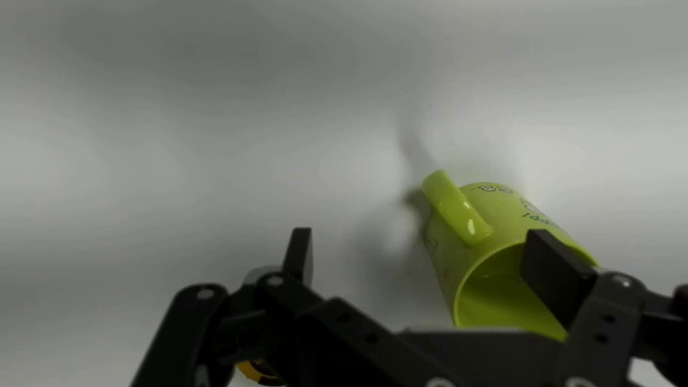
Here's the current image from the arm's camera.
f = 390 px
Can you tell how far point [177, 129] is from the camera? Report lengths in m. Leave out the unit.
0.287
Give me the depth of point [140, 163]. Report lengths in m. Leave out the unit.
0.297
Which sits closer to the camera, point [299, 128] or point [631, 281], in this frame?
point [631, 281]
Determine whether point [330, 233] is located at a distance greater than 0.66 metres from the camera. Reply YES or NO.
NO
depth from camera for point [367, 192]
Report lengths in m. Leave out the unit.
0.303
